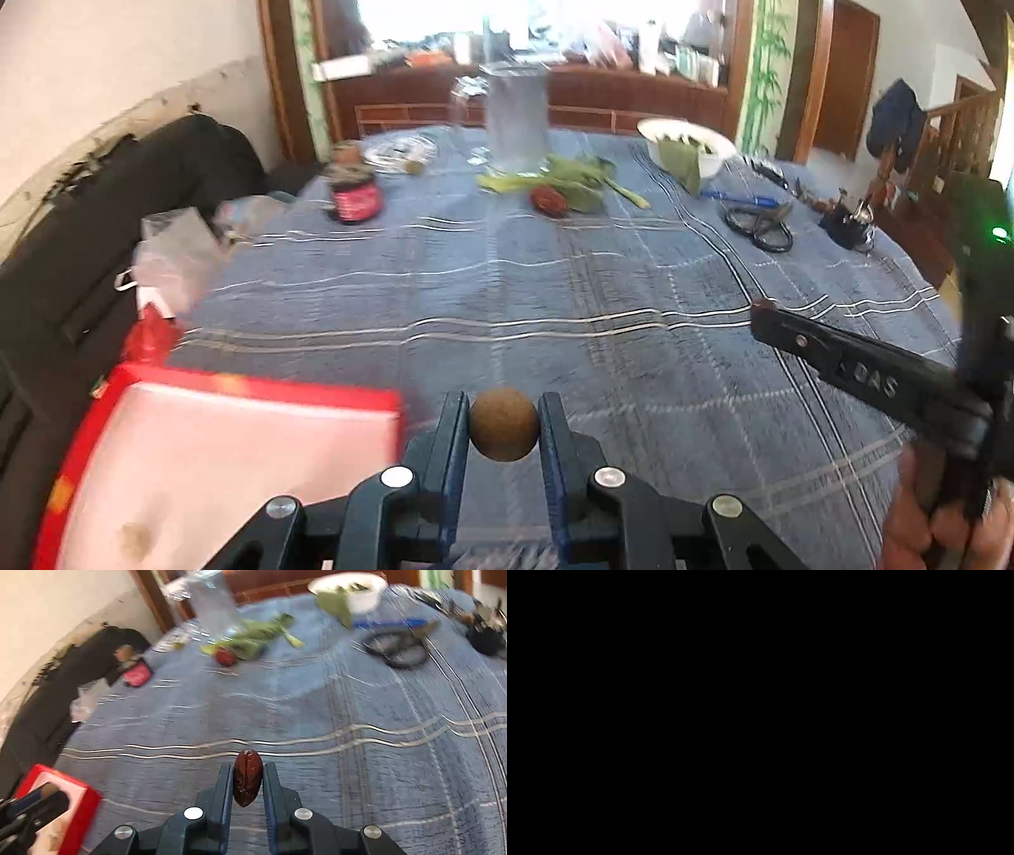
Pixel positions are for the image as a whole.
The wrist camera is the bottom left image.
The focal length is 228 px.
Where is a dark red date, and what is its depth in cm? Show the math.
Pixel: (246, 783)
Opposite edges: (247, 749), (247, 806)
Size in the image = 806 − 749 = 57 px
Physical size ≈ 3.0 cm
Depth = focal length × physical size / size in the image = 228 × 3.0 / 57 = 12.0 cm
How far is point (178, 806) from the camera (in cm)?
19.4
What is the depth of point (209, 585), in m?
0.349
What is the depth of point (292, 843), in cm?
6.5
